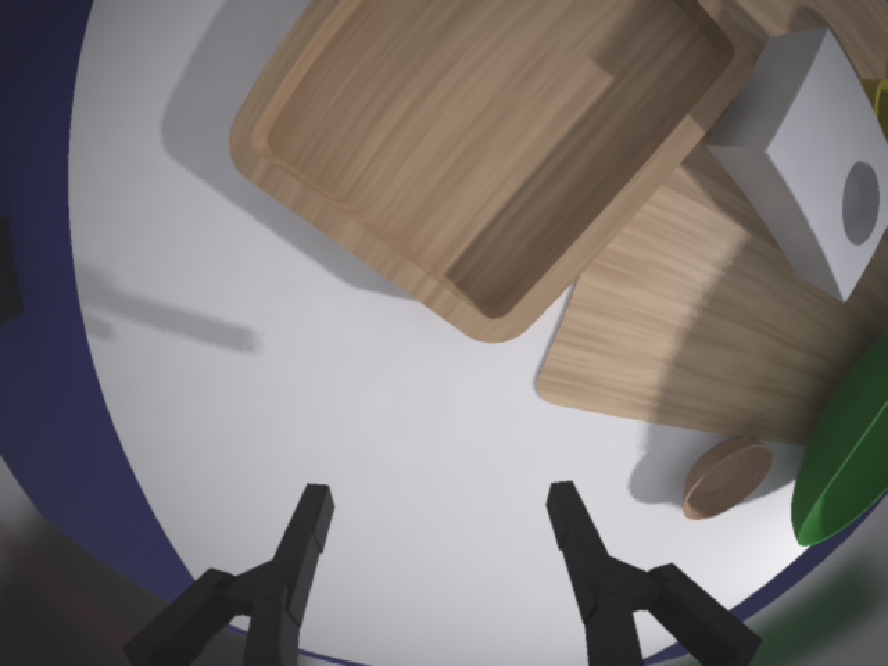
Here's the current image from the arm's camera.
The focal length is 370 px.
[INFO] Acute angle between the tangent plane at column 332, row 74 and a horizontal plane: 0°
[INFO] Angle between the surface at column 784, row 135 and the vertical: 89°
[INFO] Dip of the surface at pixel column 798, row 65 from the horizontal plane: 90°
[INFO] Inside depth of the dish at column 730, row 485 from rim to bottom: 1.4 centimetres
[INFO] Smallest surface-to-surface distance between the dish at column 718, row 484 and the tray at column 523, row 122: 13.4 centimetres
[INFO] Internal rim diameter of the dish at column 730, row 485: 6.0 centimetres
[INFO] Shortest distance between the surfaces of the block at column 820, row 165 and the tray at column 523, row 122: 0.9 centimetres
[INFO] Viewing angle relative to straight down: 28°
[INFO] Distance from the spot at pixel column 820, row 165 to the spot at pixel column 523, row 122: 10.1 centimetres
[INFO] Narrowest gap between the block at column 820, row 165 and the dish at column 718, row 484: 8.7 centimetres
